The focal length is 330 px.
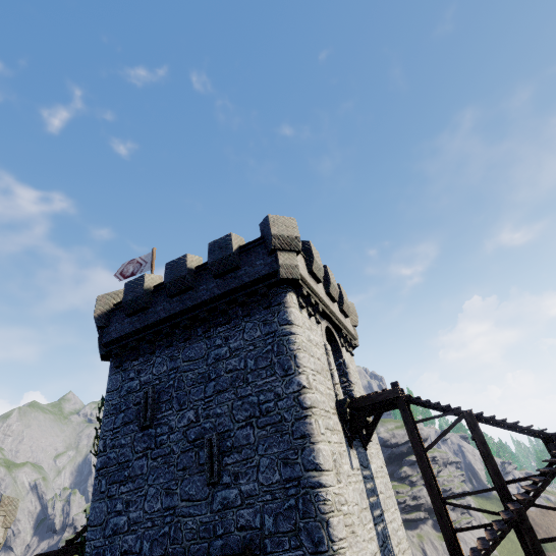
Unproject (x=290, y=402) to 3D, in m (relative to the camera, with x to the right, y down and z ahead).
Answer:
(0.46, 4.36, 11.18)

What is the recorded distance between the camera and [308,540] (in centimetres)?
915

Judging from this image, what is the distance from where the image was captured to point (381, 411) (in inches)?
589

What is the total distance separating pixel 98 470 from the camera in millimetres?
13583

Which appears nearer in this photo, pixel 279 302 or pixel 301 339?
pixel 301 339

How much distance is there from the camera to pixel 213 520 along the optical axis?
34.8 feet

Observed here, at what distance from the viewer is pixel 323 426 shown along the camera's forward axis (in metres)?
10.9

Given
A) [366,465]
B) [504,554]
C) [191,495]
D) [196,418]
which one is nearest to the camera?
[191,495]

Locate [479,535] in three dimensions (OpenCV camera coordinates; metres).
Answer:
(47.99, 61.79, 75.39)

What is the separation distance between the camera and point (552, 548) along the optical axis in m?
73.0

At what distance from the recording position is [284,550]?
9.31 meters

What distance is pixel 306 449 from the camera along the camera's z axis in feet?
33.7

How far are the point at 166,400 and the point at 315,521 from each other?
7363mm

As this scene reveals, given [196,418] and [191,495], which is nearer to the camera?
[191,495]

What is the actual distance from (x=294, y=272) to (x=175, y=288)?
5.74 metres

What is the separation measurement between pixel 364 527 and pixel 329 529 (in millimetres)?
2539

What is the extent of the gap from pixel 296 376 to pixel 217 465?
402 centimetres

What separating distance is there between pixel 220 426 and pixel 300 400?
3.26 m

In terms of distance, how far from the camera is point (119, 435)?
45.7 feet

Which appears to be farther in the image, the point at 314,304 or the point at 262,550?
the point at 314,304

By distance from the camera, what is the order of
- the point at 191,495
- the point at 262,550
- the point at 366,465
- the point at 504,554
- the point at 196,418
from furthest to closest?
the point at 504,554
the point at 366,465
the point at 196,418
the point at 191,495
the point at 262,550

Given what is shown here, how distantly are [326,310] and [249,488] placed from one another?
845cm

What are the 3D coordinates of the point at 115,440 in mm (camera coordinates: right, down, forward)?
(-6703, 6830, 13898)
